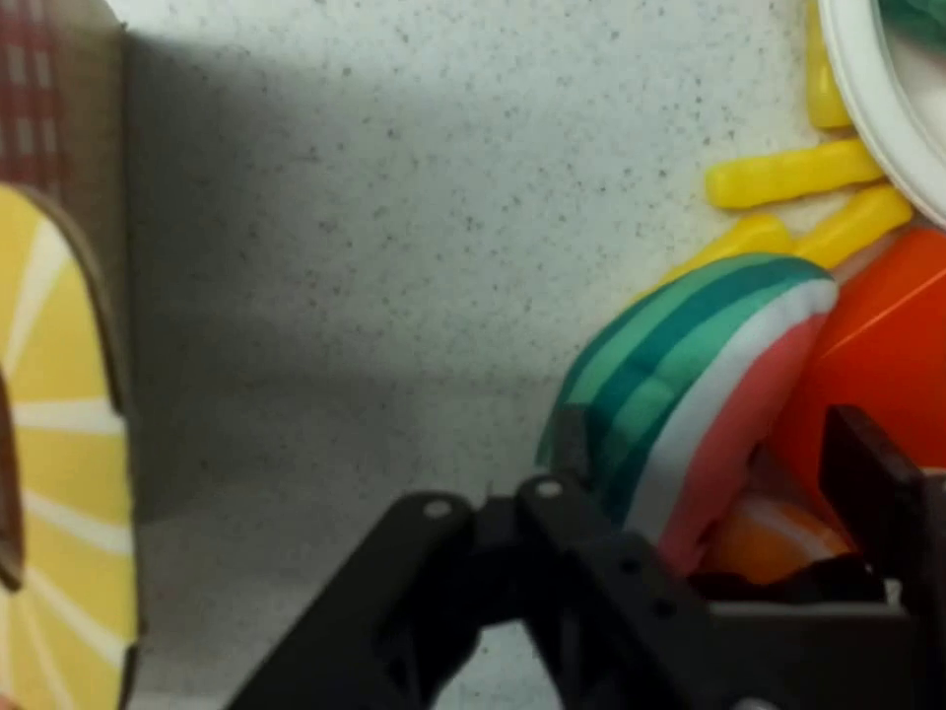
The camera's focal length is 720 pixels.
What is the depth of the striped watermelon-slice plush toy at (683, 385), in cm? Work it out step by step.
Physical size ~ 4.6 cm
Edges: (593, 339), (770, 429)
Apparent size = sqrt((770 - 593)**2 + (429 - 339)**2) = 199 px
Distance = focal length * physical size / apparent size = 720 * 4.6 / 199 = 16.6 cm
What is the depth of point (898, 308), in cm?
17.1
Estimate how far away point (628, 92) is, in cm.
19.2
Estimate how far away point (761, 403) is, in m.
0.159
